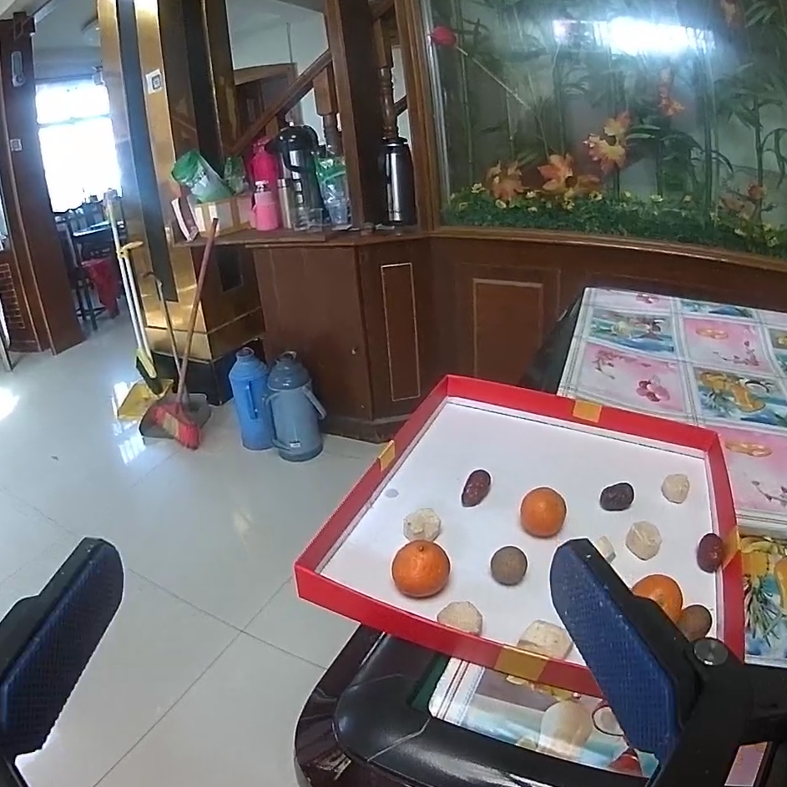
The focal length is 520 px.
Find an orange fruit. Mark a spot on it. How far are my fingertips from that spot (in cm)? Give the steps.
Where the fingertips would meet: at (336, 526), depth ≈ 13.1 cm
Orange fruit: at (423, 563), depth ≈ 27.3 cm
Ahead = object depth - fingertip depth = 27.3 - 13.1 = 14.2 cm
Right of the fingertips ≈ 4.8 cm
Down from the fingertips ≈ 6.1 cm
Straight-line distance = √(ahead² + right² + down²) = √(14.2² + 4.8² + 6.1²) = 16.2 cm
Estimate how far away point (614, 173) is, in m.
1.245
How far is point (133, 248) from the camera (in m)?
2.143
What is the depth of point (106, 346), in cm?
326.5
